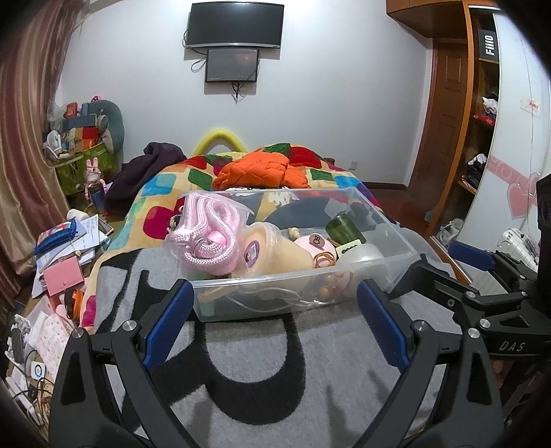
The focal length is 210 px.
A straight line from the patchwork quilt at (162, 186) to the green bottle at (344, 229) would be 69 centimetres long.
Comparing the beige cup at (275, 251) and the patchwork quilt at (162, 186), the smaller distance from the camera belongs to the beige cup.
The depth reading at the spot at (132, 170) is 73 centimetres.
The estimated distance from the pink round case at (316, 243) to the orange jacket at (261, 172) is 29 centimetres.
